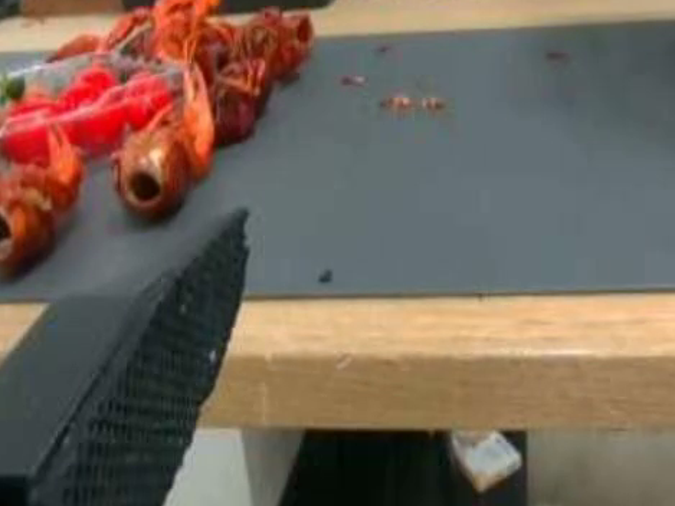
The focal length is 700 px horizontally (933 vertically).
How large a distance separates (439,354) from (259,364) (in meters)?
0.059

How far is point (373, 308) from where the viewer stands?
0.815ft

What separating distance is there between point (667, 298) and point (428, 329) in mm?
82

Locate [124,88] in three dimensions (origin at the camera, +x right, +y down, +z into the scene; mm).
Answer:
(-110, -66, 398)

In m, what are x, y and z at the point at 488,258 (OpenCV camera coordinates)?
(0.058, 0.002, 0.262)

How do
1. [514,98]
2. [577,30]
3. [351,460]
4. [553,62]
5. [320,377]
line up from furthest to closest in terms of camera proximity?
[351,460] → [577,30] → [553,62] → [514,98] → [320,377]

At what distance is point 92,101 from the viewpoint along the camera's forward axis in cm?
40.3

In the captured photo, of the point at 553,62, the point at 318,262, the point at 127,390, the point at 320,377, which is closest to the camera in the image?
the point at 127,390

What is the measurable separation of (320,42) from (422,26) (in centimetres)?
9.6

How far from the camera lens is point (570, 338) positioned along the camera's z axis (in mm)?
214

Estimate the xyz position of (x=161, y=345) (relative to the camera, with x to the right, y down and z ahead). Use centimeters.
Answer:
(-2.2, 0.9, 9.9)

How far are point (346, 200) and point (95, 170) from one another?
0.144 m

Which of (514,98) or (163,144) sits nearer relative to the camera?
(163,144)

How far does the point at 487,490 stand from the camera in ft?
4.135

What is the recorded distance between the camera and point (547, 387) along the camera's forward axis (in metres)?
0.212

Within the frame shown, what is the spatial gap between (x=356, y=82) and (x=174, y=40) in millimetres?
132

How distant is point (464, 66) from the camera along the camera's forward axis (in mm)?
499

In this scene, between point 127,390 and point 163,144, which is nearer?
point 127,390

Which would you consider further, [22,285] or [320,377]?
[22,285]

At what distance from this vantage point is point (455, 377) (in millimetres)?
219

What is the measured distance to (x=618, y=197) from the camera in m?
0.286

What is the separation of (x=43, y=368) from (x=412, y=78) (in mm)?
423

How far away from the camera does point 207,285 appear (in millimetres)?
113
